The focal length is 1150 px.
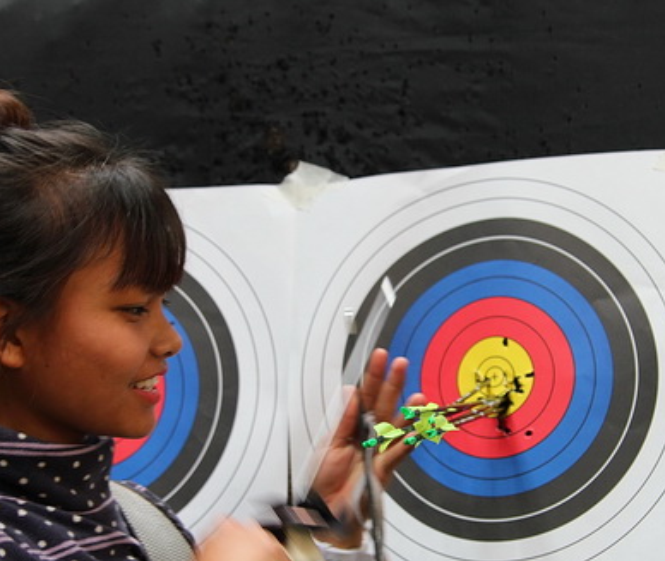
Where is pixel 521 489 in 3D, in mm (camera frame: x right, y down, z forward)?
(192, 212, 1171)

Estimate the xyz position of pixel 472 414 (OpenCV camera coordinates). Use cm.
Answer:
(14, 14, 119)

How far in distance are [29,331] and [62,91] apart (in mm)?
577

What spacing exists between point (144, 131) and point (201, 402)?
32 centimetres

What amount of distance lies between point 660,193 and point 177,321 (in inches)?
21.5

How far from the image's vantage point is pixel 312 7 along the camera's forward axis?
1.31 m

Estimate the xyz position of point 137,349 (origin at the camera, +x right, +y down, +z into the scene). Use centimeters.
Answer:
(-15, 5, 89)

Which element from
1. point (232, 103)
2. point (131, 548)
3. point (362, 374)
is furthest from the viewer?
point (232, 103)

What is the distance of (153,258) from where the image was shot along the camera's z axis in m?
0.91

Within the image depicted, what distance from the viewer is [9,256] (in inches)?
34.0

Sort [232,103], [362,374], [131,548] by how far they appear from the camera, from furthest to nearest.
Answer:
[232,103]
[362,374]
[131,548]

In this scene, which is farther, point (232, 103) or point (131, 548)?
point (232, 103)

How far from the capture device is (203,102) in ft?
4.37

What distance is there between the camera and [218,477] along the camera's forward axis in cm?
126

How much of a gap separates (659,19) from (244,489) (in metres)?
0.65

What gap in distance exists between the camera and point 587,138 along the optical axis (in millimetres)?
1212

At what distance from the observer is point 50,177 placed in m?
0.90

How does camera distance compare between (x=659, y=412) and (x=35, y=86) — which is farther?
(x=35, y=86)

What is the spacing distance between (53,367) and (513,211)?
1.83 feet

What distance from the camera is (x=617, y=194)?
47.4 inches

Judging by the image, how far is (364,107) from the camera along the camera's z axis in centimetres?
128

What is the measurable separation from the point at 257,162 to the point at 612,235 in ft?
1.30
